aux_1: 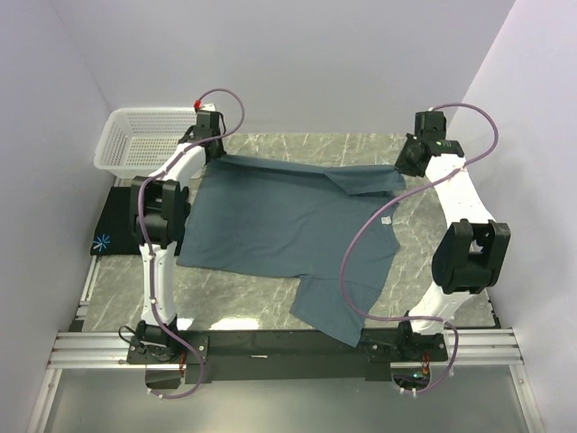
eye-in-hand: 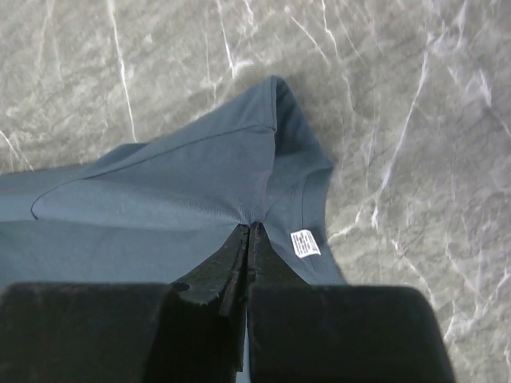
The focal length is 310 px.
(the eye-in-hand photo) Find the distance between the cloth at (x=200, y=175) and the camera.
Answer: Somewhere near 28 centimetres.
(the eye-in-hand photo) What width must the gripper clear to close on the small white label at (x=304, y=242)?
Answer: Maybe 2 centimetres.
